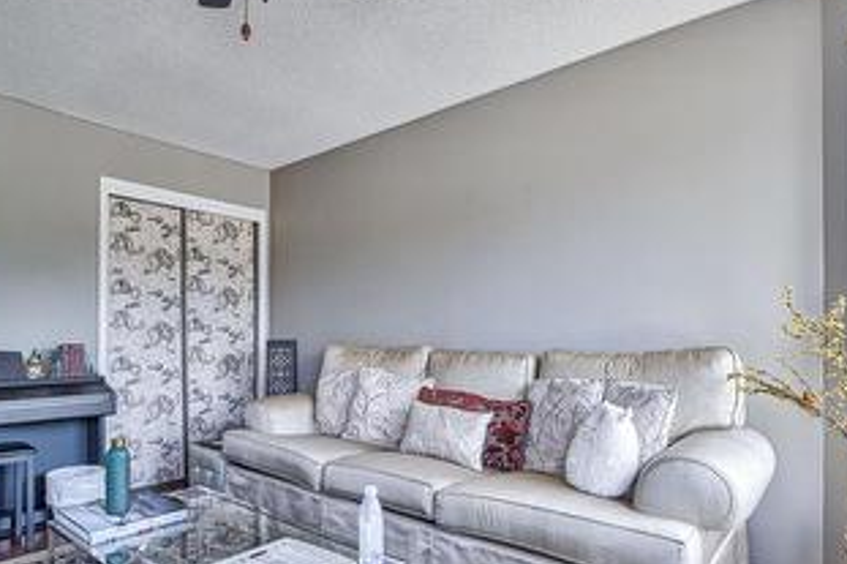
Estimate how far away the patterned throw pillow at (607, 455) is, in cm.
199.6
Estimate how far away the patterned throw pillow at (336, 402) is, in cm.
319.9
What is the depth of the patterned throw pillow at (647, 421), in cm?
211.9
